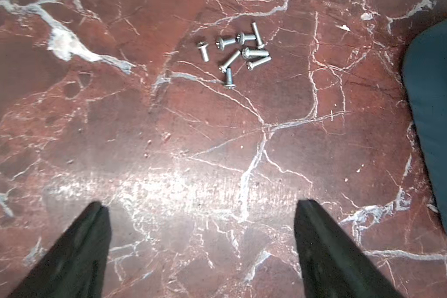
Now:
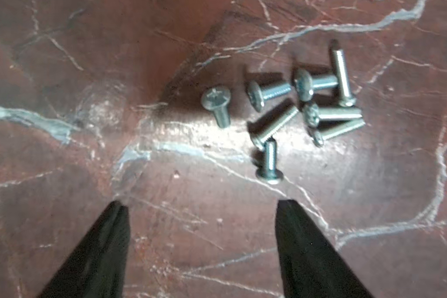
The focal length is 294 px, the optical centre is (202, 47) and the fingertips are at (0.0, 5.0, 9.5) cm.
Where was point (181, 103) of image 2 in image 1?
[185, 51]
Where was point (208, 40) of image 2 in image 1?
[197, 20]
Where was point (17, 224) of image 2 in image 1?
[96, 126]
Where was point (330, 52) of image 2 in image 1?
[251, 25]
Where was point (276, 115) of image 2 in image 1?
[230, 55]
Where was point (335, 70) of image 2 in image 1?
[254, 33]
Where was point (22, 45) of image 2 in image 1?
[112, 23]
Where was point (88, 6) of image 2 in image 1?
[144, 4]
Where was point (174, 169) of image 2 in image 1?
[182, 89]
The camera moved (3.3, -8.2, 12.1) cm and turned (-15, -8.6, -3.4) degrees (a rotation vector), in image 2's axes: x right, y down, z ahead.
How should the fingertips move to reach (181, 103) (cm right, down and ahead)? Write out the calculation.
Same point in image 1: (185, 51)
Lens distortion: small
Without the rotation = (185, 51) rotated by (15, 8.6, 3.4) degrees = (232, -27)
Parallax in y = -27 - 103 = -130 px
Pixels from centre = -27 - 47 = -74 px
Depth = (focal length × move down - pixels from centre × move ahead) / parallax = (294 × (-8.2) - (-74) × 12.1) / (-130) = (-2410.8 - (-895.4)) / (-130) = -1515.4 / (-130) = 11.7 cm
Right of the camera = (x - centre x) × depth / focal length = (181 - 202) × 11.7 / 294 = -0.8 cm
Down from the camera = (y - centre y) × depth / focal length = (103 - 47) × 11.7 / 294 = 2.2 cm
From the fingertips = (right, down, depth) - fingertips = (-0.8, 2.2, 11.7) - (0.0, 5.0, 9.5) = (-0.8, -2.8, 2.2) cm
Would closing now pinch that exact spot? no
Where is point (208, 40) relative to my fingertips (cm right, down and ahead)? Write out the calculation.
Same point in image 1: (197, 20)
Lens distortion: small
Without the rotation = (197, 20) rotated by (15, 8.6, 3.4) degrees = (247, -61)
Parallax in y = -61 - 40 = -101 px
Pixels from centre = -61 - 47 = -108 px
Depth = (focal length × move down - pixels from centre × move ahead) / parallax = (294 × (-8.2) - (-108) × 12.1) / (-101) = (-2410.8 - (-1306.8)) / (-101) = -1104 / (-101) = 10.9 cm
Right of the camera = (x - centre x) × depth / focal length = (208 - 202) × 10.9 / 294 = 0.2 cm
Down from the camera = (y - centre y) × depth / focal length = (40 - 47) × 10.9 / 294 = -0.3 cm
From the fingertips = (right, down, depth) - fingertips = (0.2, -0.3, 10.9) - (0.0, 5.0, 9.5) = (0.2, -5.3, 1.4) cm
Would closing now pinch that exact spot? no
